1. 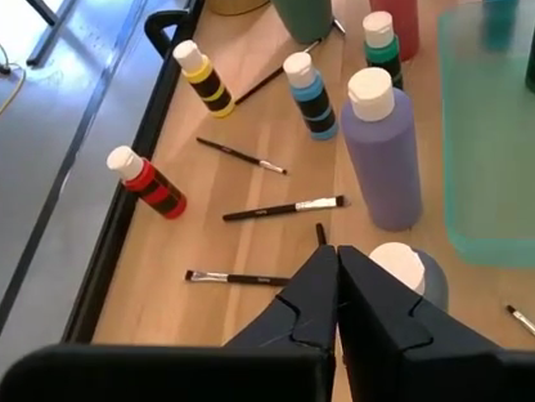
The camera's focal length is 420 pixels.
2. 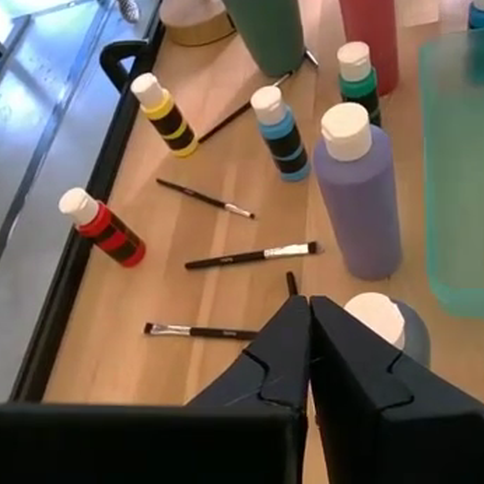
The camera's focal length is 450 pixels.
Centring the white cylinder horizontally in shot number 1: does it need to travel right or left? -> left
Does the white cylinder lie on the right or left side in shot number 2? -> right
